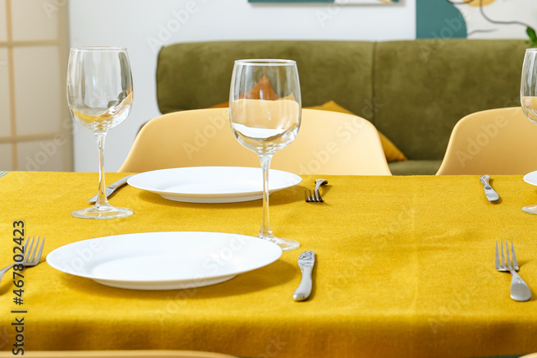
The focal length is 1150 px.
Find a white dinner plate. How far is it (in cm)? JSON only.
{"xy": [164, 259], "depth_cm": 122.8}
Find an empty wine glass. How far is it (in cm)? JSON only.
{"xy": [266, 117], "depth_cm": 125.2}
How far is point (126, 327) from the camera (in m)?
1.076
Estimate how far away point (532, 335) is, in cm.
108.2
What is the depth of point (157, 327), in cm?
107.6
